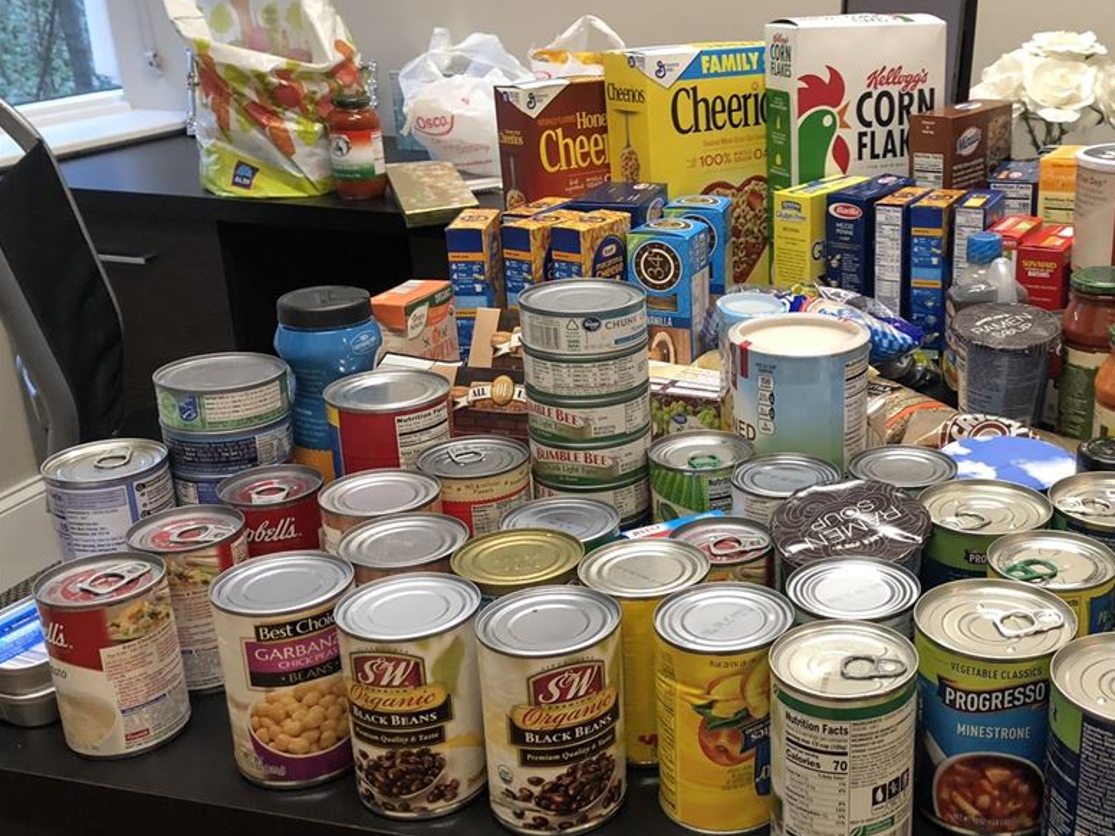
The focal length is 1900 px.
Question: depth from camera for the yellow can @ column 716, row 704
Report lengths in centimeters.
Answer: approximately 87.9 centimeters

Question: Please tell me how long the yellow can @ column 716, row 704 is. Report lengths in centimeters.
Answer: approximately 11.7 centimeters

